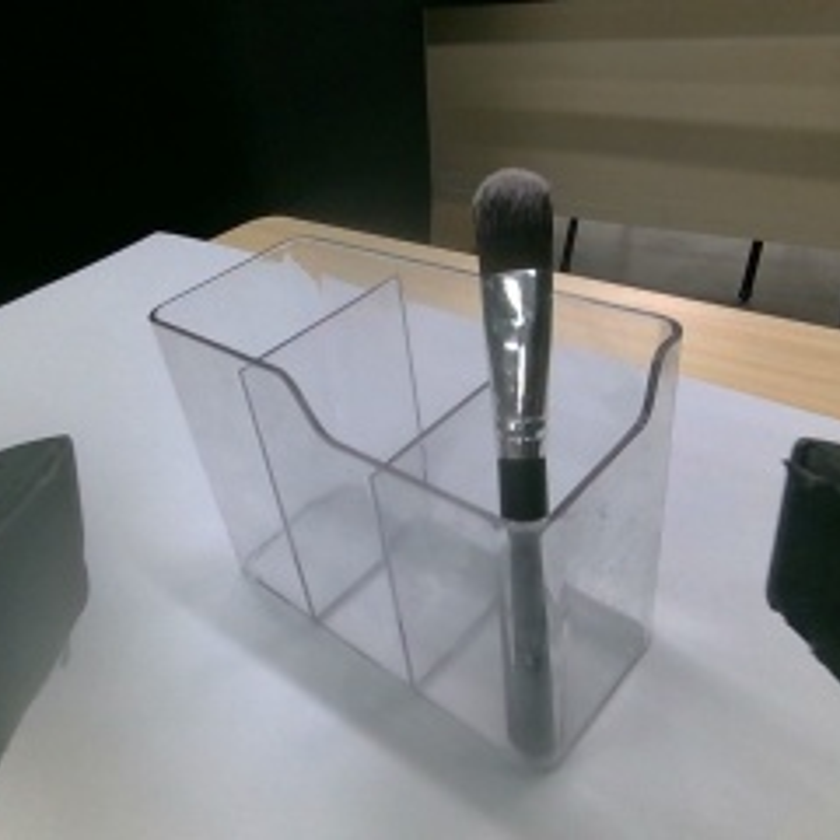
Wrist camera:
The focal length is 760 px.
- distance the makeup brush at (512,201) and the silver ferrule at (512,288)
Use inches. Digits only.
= 0.8
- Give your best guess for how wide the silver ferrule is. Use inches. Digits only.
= 0.5
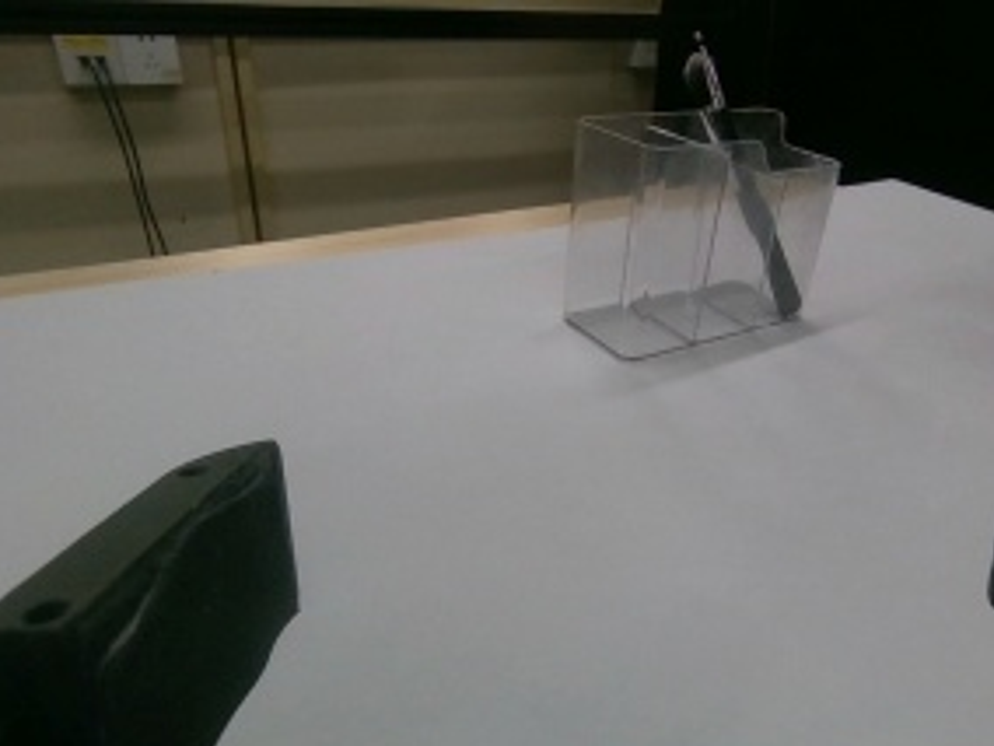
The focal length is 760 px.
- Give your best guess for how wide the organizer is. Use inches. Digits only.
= 5.1
